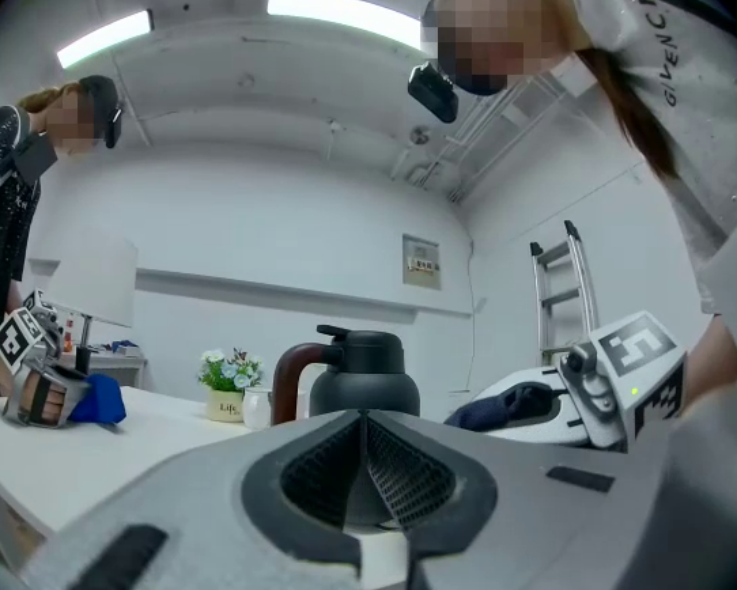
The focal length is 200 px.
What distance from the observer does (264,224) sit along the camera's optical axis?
174.1 centimetres

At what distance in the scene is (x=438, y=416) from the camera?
184.0 centimetres

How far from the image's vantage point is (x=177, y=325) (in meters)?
1.350

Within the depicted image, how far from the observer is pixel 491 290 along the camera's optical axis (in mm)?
2091

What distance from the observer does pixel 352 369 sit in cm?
21.4

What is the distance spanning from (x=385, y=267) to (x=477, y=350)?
1.372 m

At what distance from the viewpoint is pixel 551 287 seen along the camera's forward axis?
143.7 cm

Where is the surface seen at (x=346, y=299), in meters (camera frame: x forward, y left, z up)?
(1.915, 0.211, -0.044)

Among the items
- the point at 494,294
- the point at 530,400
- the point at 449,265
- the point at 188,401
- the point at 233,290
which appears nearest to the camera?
the point at 530,400

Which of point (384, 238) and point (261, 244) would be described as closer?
point (261, 244)

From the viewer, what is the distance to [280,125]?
1.797 meters

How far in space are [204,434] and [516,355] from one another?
2.205 m

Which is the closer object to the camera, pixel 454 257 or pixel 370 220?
pixel 370 220

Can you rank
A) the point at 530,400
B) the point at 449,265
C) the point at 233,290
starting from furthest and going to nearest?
1. the point at 449,265
2. the point at 233,290
3. the point at 530,400

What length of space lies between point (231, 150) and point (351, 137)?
1.368 m

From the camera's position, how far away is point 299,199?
1.930 m

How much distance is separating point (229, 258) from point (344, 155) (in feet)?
5.774

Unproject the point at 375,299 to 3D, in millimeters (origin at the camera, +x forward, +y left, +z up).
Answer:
(1915, -70, -44)

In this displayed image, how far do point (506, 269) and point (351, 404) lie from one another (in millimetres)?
2322

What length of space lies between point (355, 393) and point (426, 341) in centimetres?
196.8

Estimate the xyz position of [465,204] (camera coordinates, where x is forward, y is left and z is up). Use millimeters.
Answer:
(2682, -1381, 1304)

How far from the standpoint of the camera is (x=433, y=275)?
7.283 feet

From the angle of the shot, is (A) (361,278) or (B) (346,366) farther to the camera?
(A) (361,278)
